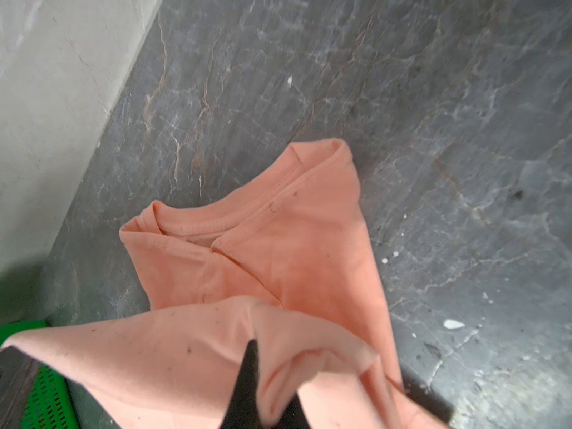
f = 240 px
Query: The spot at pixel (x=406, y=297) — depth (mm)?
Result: Estimated at 152 mm.
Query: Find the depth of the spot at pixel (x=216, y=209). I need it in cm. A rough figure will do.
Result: The spot at pixel (x=216, y=209) sits about 21 cm away.
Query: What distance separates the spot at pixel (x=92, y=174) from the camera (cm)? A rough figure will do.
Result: The spot at pixel (x=92, y=174) sits about 29 cm away.
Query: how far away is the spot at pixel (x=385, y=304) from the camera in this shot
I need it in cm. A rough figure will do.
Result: Estimated at 16 cm.
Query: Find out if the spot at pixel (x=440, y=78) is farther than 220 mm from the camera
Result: no
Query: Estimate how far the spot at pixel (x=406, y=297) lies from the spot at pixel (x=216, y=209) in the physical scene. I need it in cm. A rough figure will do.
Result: ~15 cm
